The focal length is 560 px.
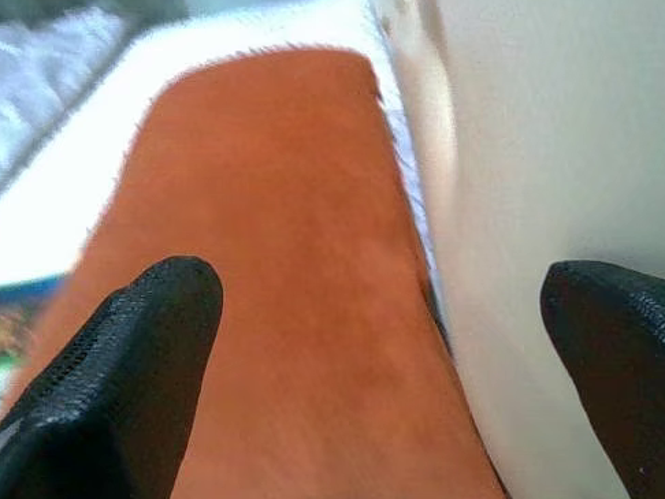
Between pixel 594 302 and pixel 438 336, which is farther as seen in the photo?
pixel 438 336

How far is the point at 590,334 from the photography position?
88mm

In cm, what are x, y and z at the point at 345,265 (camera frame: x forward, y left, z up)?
(27.6, -0.6, -0.8)

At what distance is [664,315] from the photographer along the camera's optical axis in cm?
7.2

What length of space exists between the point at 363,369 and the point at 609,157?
0.158 meters

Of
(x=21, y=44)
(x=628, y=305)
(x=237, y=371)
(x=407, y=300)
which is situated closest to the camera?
(x=628, y=305)

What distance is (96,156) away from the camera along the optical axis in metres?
0.654

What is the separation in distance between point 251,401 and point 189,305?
0.478 feet

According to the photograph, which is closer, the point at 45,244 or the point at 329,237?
the point at 329,237

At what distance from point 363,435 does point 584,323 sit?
0.458 feet

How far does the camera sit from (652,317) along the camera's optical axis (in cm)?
7.2

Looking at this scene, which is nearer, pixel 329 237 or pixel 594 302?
pixel 594 302

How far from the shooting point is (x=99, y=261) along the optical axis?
31.6 centimetres

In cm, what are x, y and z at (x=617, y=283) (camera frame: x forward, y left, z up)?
(8.2, -4.3, -0.5)

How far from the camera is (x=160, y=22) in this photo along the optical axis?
3.235 ft

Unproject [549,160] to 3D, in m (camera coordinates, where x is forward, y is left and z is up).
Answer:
(0.107, -0.042, 0.017)

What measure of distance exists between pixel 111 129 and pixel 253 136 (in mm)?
404

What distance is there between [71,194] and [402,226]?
42.1cm

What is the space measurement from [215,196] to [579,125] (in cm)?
26.2

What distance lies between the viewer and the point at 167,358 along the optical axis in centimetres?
7.6

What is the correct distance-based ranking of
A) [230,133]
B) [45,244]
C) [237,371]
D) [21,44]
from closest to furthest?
[237,371] → [230,133] → [45,244] → [21,44]

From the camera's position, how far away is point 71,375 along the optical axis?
6.4 cm

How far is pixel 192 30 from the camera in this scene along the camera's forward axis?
94.1 cm
